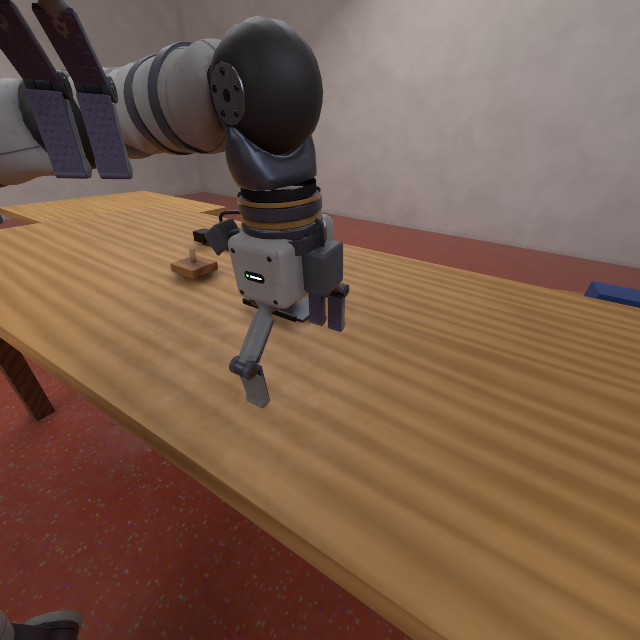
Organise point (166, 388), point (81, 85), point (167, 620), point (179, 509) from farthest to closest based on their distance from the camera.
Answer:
point (179, 509) > point (167, 620) > point (166, 388) > point (81, 85)

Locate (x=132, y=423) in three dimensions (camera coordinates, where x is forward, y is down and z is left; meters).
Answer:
(0.442, 0.152, 0.276)

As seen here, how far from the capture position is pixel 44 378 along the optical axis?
1557 millimetres

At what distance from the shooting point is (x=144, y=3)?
4.555 m

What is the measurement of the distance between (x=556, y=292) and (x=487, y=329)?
0.388 m

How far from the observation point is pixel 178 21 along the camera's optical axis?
5032mm

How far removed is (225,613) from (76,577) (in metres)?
0.460

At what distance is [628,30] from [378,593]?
490.4cm

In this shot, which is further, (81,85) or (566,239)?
(566,239)

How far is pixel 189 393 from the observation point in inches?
18.89

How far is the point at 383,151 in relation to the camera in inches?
172.03

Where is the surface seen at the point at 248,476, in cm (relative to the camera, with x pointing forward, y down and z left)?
(36.9, 19.2, 8.8)

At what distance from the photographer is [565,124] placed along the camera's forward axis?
333.7 centimetres

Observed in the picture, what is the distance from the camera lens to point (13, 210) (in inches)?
81.43

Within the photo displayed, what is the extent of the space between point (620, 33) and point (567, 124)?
0.751 metres

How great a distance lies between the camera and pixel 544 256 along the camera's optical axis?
3.754 metres

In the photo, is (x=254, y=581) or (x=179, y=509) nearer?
(x=254, y=581)

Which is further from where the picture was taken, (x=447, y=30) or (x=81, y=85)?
(x=447, y=30)

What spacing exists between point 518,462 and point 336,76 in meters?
5.299

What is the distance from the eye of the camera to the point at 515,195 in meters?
3.828

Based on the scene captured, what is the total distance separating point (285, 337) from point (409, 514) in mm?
381

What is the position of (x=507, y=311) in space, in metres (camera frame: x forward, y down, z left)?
(0.773, -0.022, -0.483)

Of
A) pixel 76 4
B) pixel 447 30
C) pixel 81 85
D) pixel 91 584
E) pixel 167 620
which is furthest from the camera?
pixel 76 4
